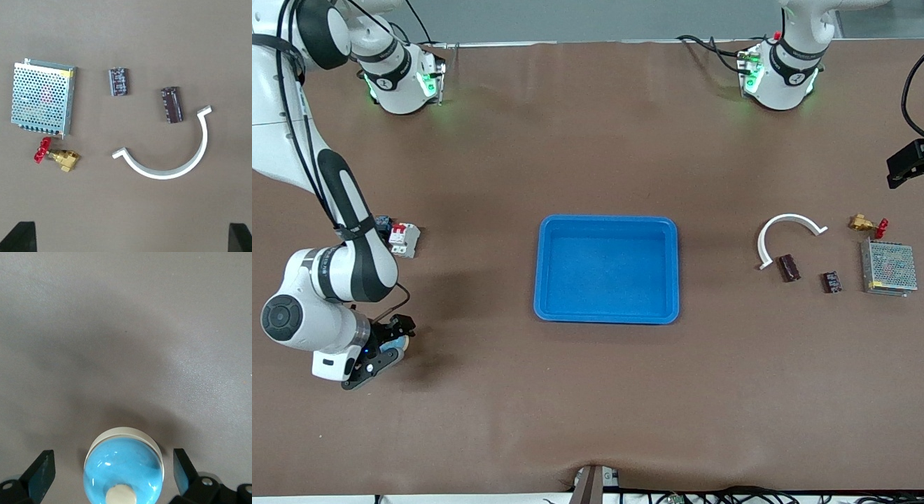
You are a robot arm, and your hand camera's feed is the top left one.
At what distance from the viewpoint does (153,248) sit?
66.3 cm

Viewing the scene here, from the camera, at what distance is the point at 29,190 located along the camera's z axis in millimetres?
673

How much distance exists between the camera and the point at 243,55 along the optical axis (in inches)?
21.74

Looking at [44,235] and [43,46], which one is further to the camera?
[44,235]

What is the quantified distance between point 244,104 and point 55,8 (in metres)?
0.378

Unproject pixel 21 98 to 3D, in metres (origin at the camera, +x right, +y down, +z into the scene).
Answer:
(-0.185, -0.048, 0.597)

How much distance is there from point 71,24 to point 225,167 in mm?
386

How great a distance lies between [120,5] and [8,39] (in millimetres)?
214

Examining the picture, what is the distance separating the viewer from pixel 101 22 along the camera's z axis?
57.6cm

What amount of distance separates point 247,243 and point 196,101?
0.471 metres

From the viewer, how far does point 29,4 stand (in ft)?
1.929

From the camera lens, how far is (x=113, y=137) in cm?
62.2

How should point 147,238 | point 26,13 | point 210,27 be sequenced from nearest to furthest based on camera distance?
1. point 210,27
2. point 26,13
3. point 147,238

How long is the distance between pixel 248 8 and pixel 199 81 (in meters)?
0.148

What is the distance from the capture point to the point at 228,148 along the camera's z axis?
59.4cm

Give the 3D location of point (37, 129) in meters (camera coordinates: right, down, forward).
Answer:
(-0.158, 0.006, 0.604)

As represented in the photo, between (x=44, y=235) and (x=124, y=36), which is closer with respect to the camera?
(x=124, y=36)

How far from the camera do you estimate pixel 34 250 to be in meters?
0.161

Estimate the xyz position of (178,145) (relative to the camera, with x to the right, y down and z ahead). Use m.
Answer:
(0.098, 0.036, 0.607)

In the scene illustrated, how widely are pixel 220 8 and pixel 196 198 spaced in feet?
1.157

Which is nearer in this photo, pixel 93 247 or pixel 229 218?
pixel 229 218

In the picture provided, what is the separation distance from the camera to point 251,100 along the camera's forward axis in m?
0.567

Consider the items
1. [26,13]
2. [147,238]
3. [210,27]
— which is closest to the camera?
[210,27]
